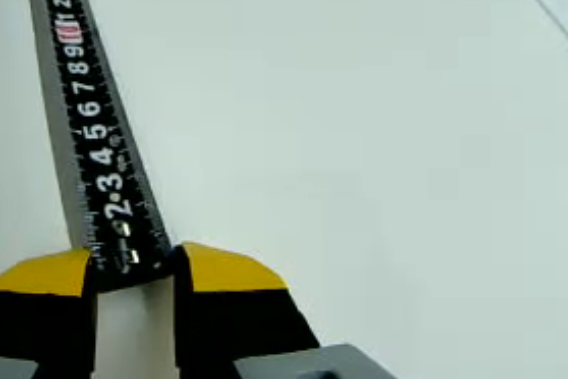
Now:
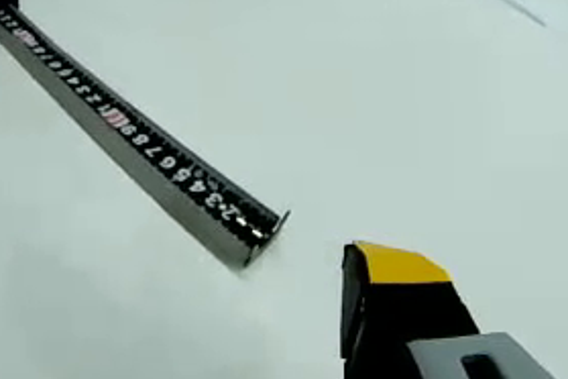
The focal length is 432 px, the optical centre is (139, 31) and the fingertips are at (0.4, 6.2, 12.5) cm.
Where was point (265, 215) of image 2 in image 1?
[156, 238]
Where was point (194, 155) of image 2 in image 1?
[123, 115]
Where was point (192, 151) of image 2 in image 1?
[123, 109]
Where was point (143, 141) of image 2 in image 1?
[80, 71]
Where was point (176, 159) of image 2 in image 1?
[100, 110]
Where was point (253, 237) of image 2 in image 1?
[122, 262]
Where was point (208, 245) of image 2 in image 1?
[70, 234]
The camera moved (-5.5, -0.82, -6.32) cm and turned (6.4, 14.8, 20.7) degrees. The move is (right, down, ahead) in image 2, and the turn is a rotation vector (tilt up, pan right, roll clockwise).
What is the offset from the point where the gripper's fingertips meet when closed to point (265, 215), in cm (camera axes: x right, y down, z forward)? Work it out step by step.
Match in image 1: (156, 238)
Lens distortion: noticeable, but triangulation still works here
Without the rotation = (156, 238) rotated by (-6.4, -14.8, -20.7) degrees = (130, 300)
Shift in x = 130 - 265 = -135 px
Pixels from centre = 130 - 139 = -9 px
Depth = (focal length × move right - pixels from centre × move ahead) / shift = (432 × (-5.5) - (-9) × (-6.32)) / (-135) = (-2376 - 56.88) / (-135) = -2432.88 / (-135) = 18.0 cm
Right of the camera ≈ 5.8 cm
Down from the camera ≈ 8.5 cm
Offset = (right, down, depth) - fingertips = (5.8, 8.5, 18.0) - (0.4, 6.2, 12.5) = (5.4, 2.3, 5.5) cm
Is that point where the fingertips would close? no
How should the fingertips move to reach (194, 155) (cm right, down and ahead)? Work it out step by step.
Match in image 1: (123, 115)
Lens distortion: small
Without the rotation = (123, 115) rotated by (-6.4, -14.8, -20.7) degrees = (50, 191)
Shift in x = 50 - 194 = -144 px
Pixels from centre = 50 - 139 = -89 px
Depth = (focal length × move right - pixels from centre × move ahead) / shift = (432 × (-5.5) - (-89) × (-6.32)) / (-144) = (-2376 - 562.48) / (-144) = -2938.48 / (-144) = 20.4 cm
Right of the camera ≈ 2.7 cm
Down from the camera ≈ 6.1 cm
Offset = (right, down, depth) - fingertips = (2.7, 6.1, 20.4) - (0.4, 6.2, 12.5) = (2.3, -0.1, 7.9) cm
Is that point where the fingertips would close? no
